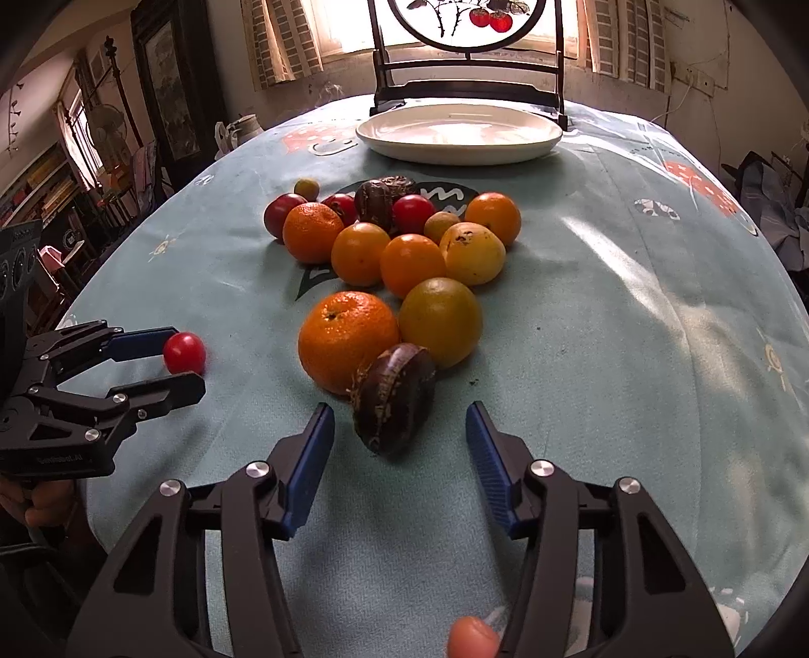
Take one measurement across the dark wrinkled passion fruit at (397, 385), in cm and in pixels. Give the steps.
Physical span ≈ 3.9 cm
Edge pixels: (366, 447), (417, 346)
Apparent span = √((417 − 366)² + (447 − 346)²) = 113 px
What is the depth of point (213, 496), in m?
0.066
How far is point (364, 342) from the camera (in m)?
0.120
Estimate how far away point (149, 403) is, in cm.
10.5
